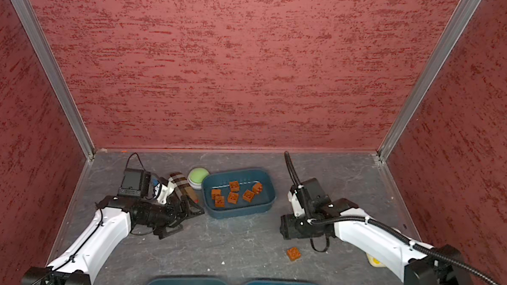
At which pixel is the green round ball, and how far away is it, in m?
(195, 177), 1.125 m
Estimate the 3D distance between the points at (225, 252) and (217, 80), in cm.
56.4
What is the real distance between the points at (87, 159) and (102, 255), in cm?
86.0
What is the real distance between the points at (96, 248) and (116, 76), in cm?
70.3
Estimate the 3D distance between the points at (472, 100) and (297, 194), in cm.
57.5
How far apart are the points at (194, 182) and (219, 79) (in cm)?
36.5
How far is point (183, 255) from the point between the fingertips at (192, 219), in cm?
16.4
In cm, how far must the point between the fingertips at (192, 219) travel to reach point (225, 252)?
18.4
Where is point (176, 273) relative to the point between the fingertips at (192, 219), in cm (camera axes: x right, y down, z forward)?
-5.4, 17.0, 6.1
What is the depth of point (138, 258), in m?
0.947
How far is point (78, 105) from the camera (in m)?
1.120
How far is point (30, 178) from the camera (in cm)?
90.3
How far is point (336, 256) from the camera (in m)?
0.971
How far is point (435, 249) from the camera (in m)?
0.491
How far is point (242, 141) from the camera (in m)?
1.256
